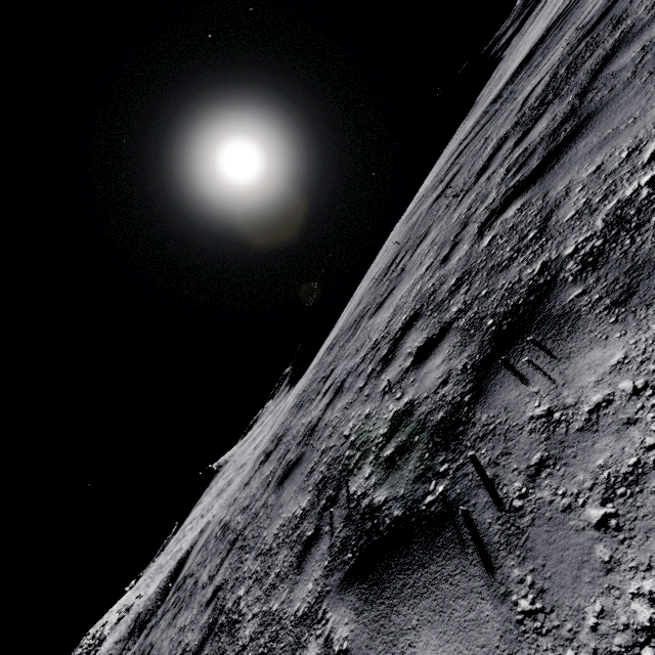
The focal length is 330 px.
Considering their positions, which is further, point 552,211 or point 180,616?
point 180,616

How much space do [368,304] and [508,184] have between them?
17.8ft

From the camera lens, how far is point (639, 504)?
1.13 meters

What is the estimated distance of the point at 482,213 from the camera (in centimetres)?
457

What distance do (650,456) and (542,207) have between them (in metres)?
2.61

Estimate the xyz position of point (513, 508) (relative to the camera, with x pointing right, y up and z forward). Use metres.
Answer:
(0.88, -0.85, 1.54)

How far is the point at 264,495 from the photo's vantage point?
22.0 feet

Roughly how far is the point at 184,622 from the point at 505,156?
34.7 feet

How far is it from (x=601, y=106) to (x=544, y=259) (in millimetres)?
2131

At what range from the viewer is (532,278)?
2.52 meters

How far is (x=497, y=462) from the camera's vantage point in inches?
70.4

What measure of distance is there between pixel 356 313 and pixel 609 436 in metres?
9.33

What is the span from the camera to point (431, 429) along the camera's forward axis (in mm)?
2539

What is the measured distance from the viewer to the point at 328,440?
4.77 m

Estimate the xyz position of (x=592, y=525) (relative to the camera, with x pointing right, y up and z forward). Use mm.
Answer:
(985, -738, 1220)

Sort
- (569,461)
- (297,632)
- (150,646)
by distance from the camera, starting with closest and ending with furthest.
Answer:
(569,461), (297,632), (150,646)

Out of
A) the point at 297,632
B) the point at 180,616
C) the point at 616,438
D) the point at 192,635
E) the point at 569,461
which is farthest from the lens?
the point at 180,616

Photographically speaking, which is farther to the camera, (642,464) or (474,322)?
(474,322)

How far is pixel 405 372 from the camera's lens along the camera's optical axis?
3621 millimetres

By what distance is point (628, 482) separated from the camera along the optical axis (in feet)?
3.93

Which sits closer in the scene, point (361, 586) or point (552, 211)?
point (361, 586)

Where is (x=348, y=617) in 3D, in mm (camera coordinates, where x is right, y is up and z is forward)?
(135, -1867, 2107)

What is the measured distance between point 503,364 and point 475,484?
0.83 meters
